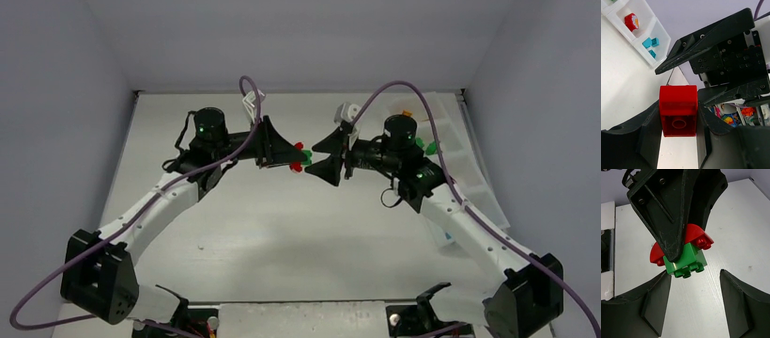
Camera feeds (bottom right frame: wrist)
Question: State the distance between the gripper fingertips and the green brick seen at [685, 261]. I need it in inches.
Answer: 1.2in

